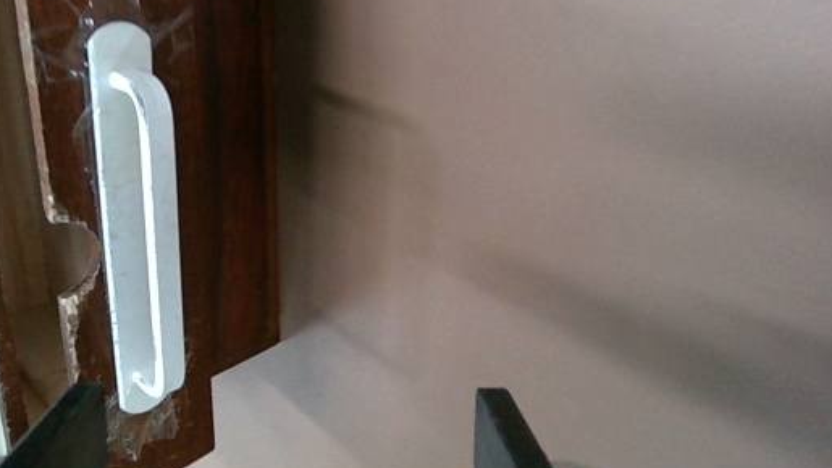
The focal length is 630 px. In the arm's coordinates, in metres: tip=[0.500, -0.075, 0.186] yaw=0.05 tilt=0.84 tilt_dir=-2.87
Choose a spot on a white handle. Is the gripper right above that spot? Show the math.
White handle: pixel (134, 134)
Going straight down, the gripper lands at: (610, 181)
Offset right in the picture ≈ -0.161 m
Offset up in the picture ≈ 0.021 m
Picture right, in the arm's axes = (cos(yaw), sin(yaw)) = (cos(0.05), sin(0.05)) = (0.999, 0.050)
Picture up, in the arm's axes = (-sin(yaw), cos(yaw)) = (-0.050, 0.999)
Move = offset right × picture right + offset up × picture up = -0.161 × (0.999, 0.050) + 0.021 × (-0.050, 0.999) = (-0.162, 0.013) m
Target = tip + move = (0.500, -0.075) + (-0.162, 0.013) = (0.338, -0.062) m
Distance to move = √((-0.162)² + 0.013²) = 0.163 m
Lined up (within 0.02 m)? 0.163 ≥ 0.02, so no
